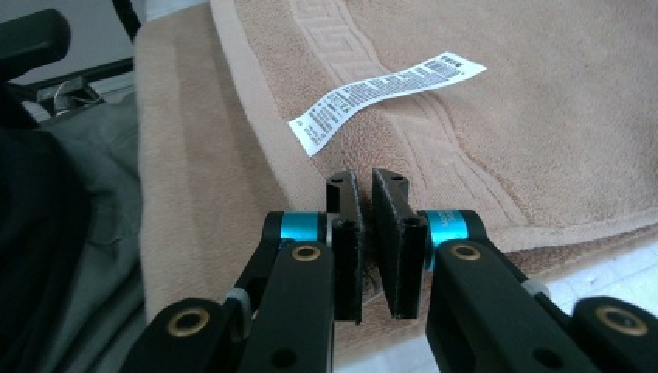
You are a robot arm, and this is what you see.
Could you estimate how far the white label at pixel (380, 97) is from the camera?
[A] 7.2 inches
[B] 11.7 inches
A
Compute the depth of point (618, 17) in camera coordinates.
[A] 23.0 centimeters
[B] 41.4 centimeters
A
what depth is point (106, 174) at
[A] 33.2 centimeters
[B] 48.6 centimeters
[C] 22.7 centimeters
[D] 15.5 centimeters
A
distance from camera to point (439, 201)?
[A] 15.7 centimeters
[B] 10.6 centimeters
A
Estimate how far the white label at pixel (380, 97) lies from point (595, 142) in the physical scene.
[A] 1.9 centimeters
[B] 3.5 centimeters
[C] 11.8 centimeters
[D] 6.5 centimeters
C
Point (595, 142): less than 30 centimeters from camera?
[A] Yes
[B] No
A
